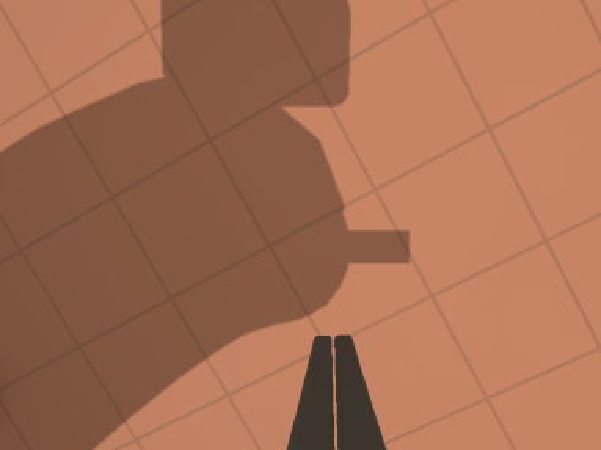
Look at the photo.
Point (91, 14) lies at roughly 180 mm from the camera.
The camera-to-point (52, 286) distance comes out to 201 mm.
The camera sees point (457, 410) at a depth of 183 mm.
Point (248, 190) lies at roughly 182 mm from the camera.
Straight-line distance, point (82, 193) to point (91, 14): 71 mm.
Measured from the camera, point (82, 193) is 192 mm away.
